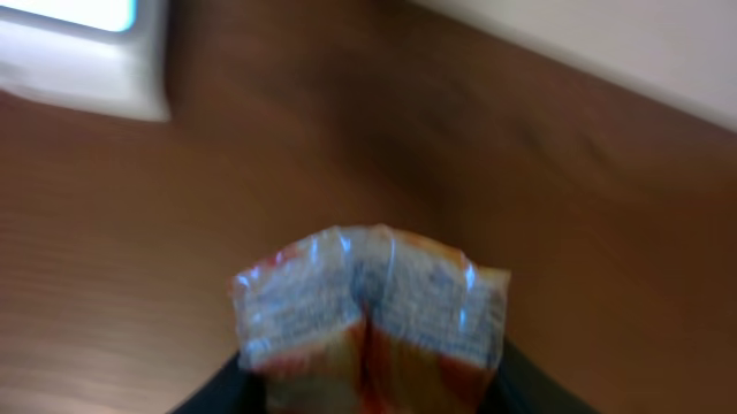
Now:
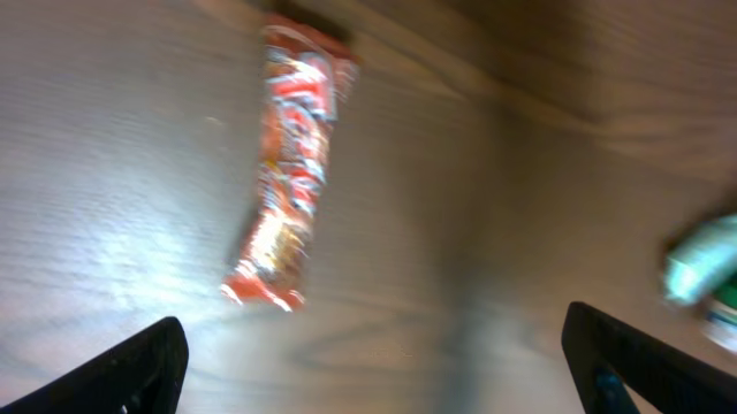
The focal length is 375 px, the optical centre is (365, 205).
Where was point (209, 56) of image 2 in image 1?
out of view
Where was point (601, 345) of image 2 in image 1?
on the gripper
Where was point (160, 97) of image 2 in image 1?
out of view
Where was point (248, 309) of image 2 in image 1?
out of view
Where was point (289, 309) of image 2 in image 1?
out of view
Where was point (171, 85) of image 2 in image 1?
out of view
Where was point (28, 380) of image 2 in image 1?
out of view
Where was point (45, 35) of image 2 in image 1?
out of view
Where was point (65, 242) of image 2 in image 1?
out of view
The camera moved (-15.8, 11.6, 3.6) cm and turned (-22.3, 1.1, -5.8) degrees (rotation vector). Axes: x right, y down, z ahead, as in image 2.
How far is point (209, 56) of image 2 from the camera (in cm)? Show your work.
In image 1: out of view, so can't triangulate
Depth ≈ 20.3 cm
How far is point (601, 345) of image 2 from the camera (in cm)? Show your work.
In image 1: it moves with the camera, so can't triangulate
Depth ≈ 7.8 cm
